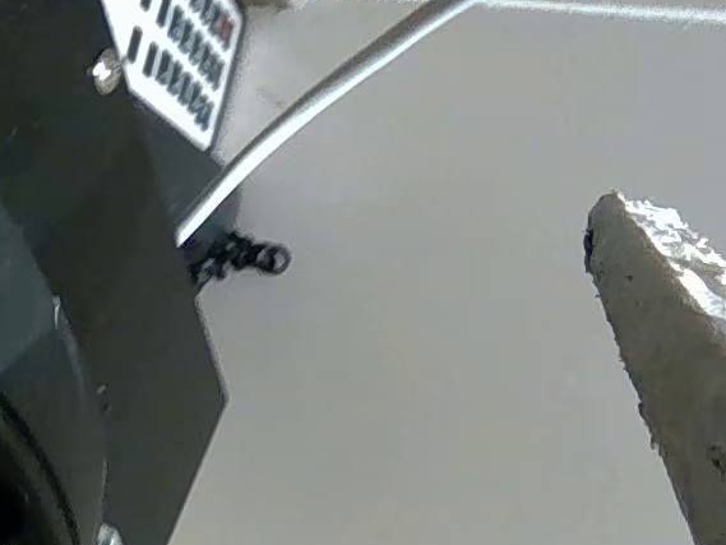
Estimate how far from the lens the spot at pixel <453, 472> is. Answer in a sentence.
Its depth is about 397 mm.
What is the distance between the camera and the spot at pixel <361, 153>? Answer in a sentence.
The depth is 437 mm.
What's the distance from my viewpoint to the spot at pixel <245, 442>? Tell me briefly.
Roughly 428 mm from the viewpoint.
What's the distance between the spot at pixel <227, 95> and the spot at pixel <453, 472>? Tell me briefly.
Close to 225 mm.
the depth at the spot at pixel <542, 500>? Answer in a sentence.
That's 385 mm.
